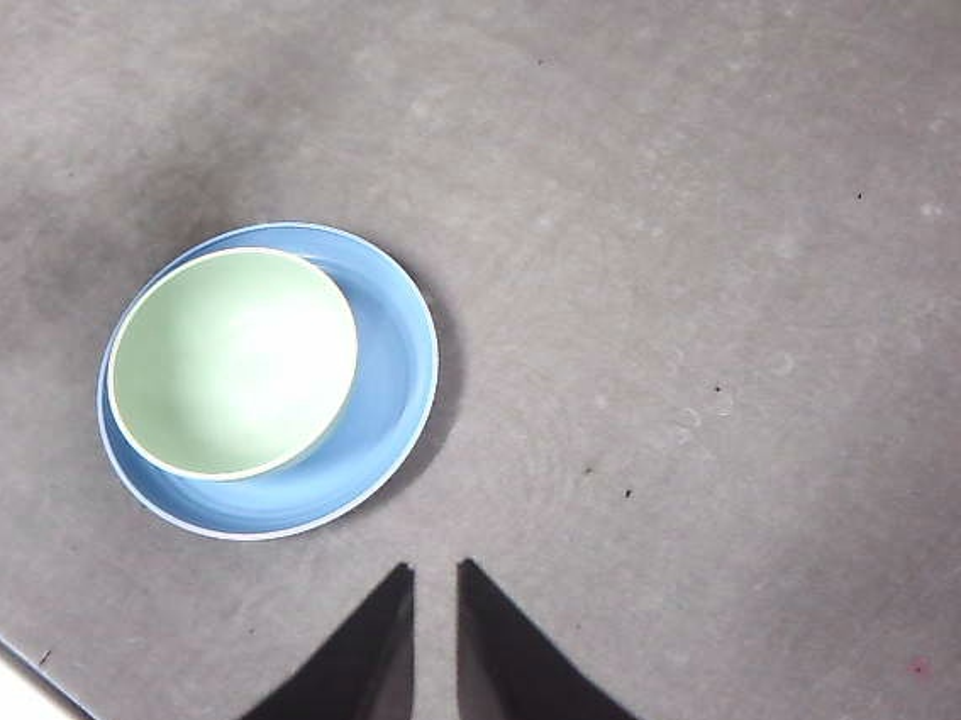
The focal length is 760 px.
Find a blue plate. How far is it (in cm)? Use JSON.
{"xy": [295, 498], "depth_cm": 42.9}
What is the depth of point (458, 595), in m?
0.114
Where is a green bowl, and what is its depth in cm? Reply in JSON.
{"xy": [236, 354], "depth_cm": 46.1}
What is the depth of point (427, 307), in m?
0.478
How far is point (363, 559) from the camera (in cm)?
42.2
